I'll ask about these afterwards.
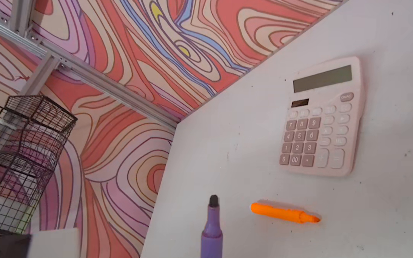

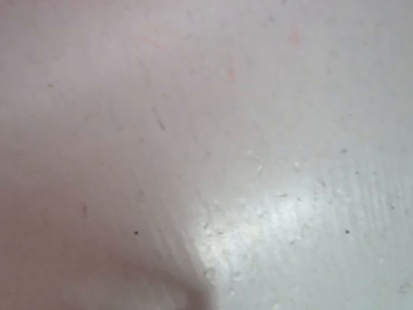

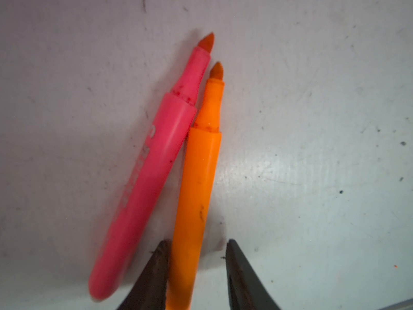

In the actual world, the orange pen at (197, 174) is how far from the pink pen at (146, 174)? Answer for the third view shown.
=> It comes to 2.2 centimetres.
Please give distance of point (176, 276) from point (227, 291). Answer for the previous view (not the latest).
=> Roughly 2.0 centimetres.
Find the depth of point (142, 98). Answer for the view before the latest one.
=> Looks like 8.4 centimetres.
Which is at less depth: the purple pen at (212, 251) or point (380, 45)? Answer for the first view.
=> The purple pen at (212, 251) is closer.
